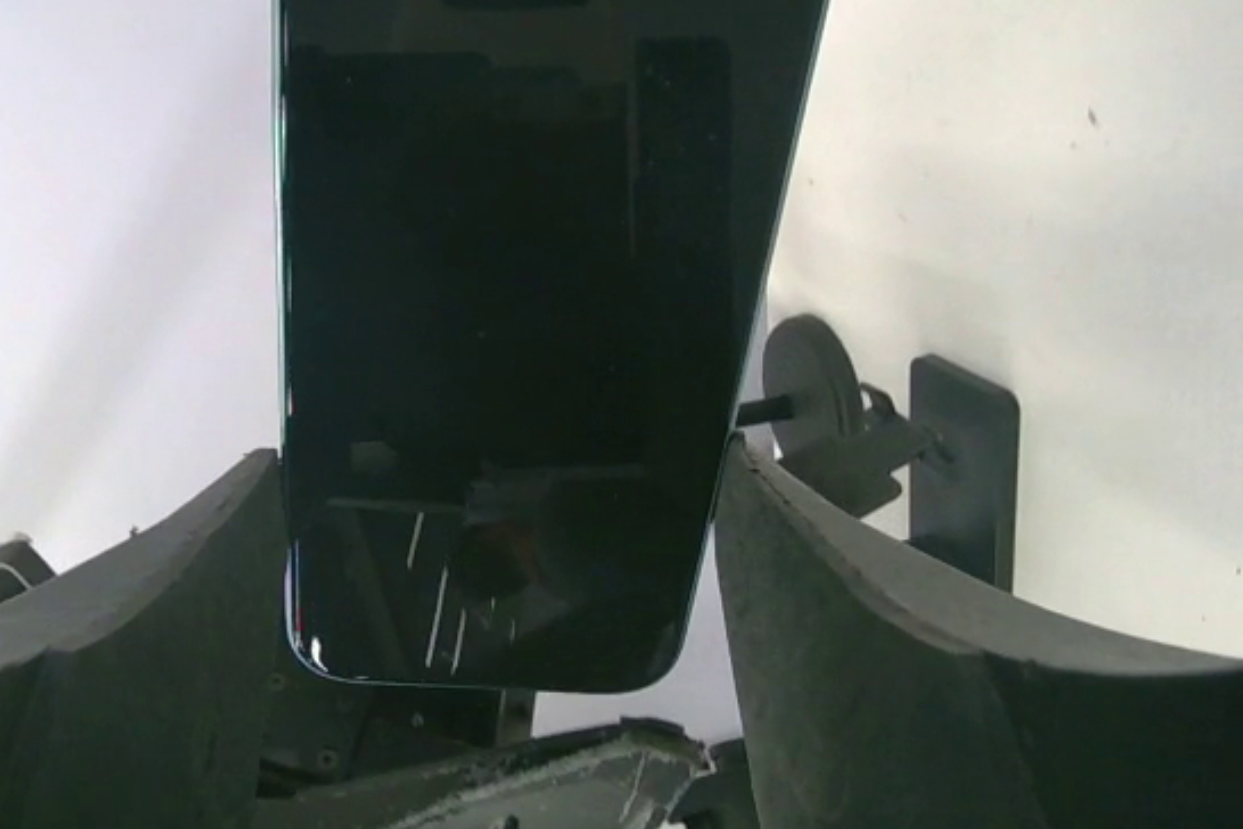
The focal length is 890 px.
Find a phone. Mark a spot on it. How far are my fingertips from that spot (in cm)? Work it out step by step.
Where the fingertips would meet: pixel (508, 456), depth ≈ 14.9 cm
Phone: pixel (552, 3), depth ≈ 9.7 cm
Ahead = object depth − fingertip depth = 9.7 − 14.9 = -5.2 cm
Right of the fingertips ≈ 0.5 cm
Down from the fingertips ≈ -5.6 cm
Distance = √(ahead² + right² + down²) = √((-5.2)² + 0.5² + (-5.6)²) = 7.7 cm
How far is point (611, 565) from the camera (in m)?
0.136
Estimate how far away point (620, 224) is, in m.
0.111
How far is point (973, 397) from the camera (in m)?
0.398
